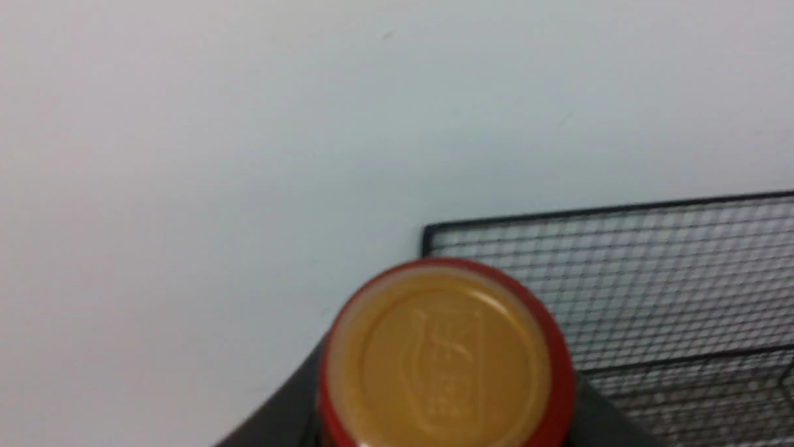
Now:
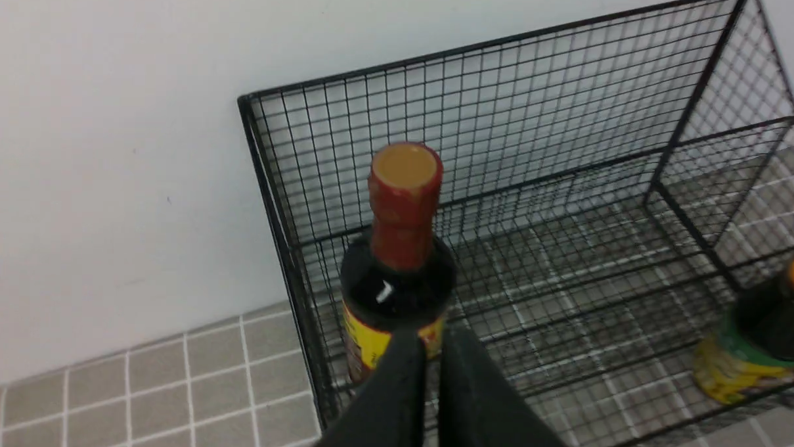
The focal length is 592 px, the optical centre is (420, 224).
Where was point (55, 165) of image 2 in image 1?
[250, 263]
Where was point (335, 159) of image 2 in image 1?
hidden
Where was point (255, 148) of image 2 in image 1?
hidden
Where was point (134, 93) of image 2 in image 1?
[338, 212]
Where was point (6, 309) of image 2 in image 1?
[155, 384]
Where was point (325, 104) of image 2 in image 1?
[495, 242]
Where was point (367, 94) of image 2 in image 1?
[537, 239]
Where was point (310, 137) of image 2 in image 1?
hidden
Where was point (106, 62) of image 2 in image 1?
[326, 183]
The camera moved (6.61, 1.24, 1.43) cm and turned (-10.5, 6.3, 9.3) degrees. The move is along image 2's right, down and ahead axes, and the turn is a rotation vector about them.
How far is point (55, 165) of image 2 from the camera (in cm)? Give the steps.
Match in image 1: (250, 263)
Lens distortion: small
Corrected for the turn = (250, 263) rotated by (10.5, -6.3, -9.3) degrees = (177, 188)
Disparity in x = 177 - 55 = 122 px
Pixels from centre = 177 - 420 = -243 px
Depth = (focal length * move right - pixels from centre * move ahead) / disparity = (592 * 6.61 - (-243) * 1.43) / 122 = (3913.12 - (-347.49)) / 122 = 4260.61 / 122 = 34.9 cm
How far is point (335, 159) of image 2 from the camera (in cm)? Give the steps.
Match in image 1: hidden, so can't triangulate
Depth by eye ≈ 43.1 cm
